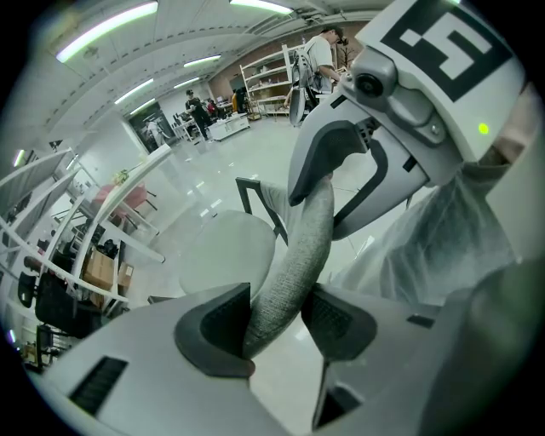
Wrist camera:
> How far into the scene is pixel [250, 104], counting from the camera in m?
3.48
> Which is at less depth: pixel [347, 185] or pixel [192, 158]?
pixel [347, 185]
> Is it pixel [192, 177] or pixel [192, 194] that's closer to the camera?
pixel [192, 194]
> Depth of pixel [210, 140] from the viewer in m?
3.20
